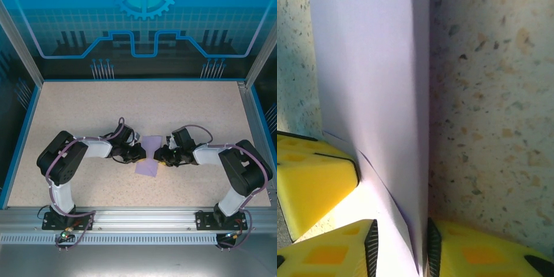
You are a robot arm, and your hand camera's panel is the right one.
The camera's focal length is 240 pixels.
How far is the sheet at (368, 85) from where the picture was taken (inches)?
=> 3.8 in.
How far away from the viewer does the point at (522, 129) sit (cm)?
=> 6.4 cm.
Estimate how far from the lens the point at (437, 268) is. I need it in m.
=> 0.071 m.
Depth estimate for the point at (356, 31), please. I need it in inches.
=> 3.7 in.
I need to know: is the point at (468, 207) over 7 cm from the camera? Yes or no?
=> Yes.
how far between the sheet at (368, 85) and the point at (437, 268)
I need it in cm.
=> 7.1 cm.
